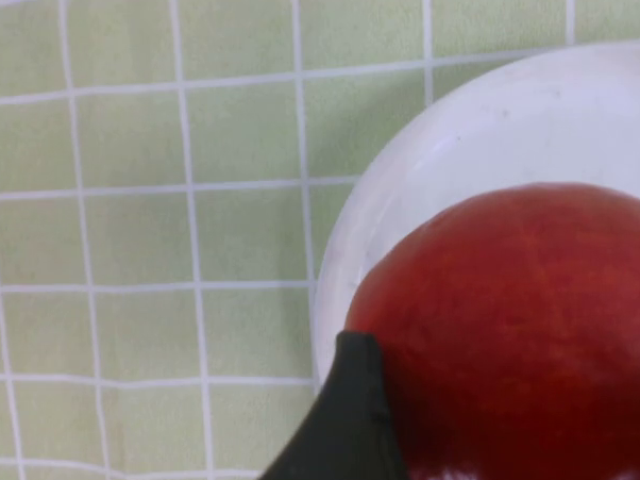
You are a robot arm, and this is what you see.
> I want to know how far pixel 553,119 is from the camera.
222 millimetres
> Tell me if pixel 493,396 is nearer to the camera than 60 millimetres.
no
> If I'm looking through this camera, how far away is pixel 76,76?
268 millimetres
